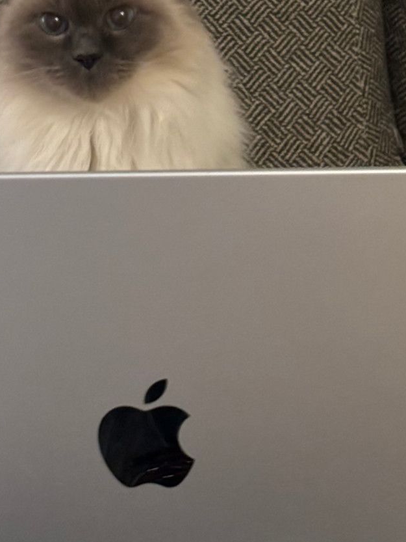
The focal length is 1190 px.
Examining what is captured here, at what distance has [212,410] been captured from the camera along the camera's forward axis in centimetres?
73

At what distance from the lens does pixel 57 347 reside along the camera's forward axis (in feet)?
2.38

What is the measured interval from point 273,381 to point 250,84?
117cm

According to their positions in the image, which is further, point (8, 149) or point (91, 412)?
point (8, 149)

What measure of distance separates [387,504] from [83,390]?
7.7 inches

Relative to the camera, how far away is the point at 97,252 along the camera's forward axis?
2.33 ft

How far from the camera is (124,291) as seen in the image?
2.35ft

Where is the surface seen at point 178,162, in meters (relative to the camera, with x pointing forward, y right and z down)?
(1.44, -0.03, -0.13)

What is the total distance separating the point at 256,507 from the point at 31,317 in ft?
0.59

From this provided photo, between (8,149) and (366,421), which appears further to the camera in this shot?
(8,149)

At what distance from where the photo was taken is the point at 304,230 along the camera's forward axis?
2.33 feet

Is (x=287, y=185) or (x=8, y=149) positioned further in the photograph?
(x=8, y=149)

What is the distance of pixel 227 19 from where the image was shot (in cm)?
183

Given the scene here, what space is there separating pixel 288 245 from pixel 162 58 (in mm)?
795

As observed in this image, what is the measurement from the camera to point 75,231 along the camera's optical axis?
71cm

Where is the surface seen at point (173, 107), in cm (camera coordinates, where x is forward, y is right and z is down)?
(145, -4, -20)

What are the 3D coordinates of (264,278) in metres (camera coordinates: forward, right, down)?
(0.72, 0.04, 0.00)

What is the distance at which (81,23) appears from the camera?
1.42 metres

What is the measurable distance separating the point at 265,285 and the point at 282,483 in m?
0.12

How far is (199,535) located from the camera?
0.75m

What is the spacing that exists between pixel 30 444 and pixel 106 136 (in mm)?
755
